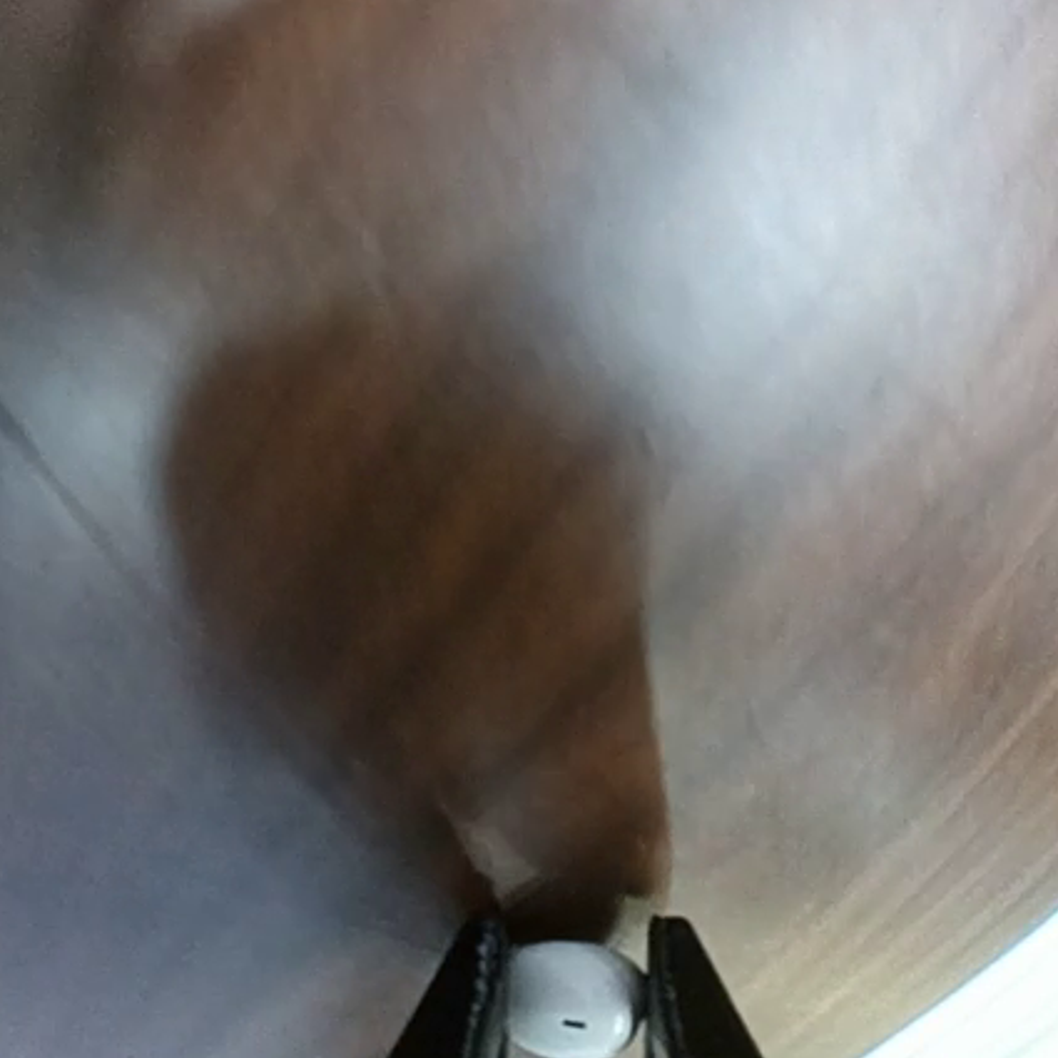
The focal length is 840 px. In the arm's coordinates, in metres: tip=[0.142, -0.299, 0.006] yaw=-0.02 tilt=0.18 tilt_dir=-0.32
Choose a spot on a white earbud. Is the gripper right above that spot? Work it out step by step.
White earbud: at (576, 994)
Spot straight below the gripper: (575, 955)
Error right in the image ≈ -0.001 m
Error up in the image ≈ 0.007 m (measured in the arm's xy plane; from this camera angle, the point appears below the landing spot)
Image right, in the arm's axes = (cos(yaw), sin(yaw)) = (cos(-0.02), sin(-0.02)) = (1.000, -0.020)
Image up, in the arm's axes = (-sin(yaw), cos(yaw)) = (0.020, 1.000)
Move = error right × image right + error up × image up = -0.001 × (1.000, -0.020) + 0.007 × (0.020, 1.000) = (-0.001, 0.007) m
Goal = tip + move = (0.142, -0.299) + (-0.001, 0.007) = (0.141, -0.292) m
Length of the move = √((-0.001)² + 0.007²) = 0.007 m
Lined up (within 0.02 m)? 0.007 < 0.02, so yes
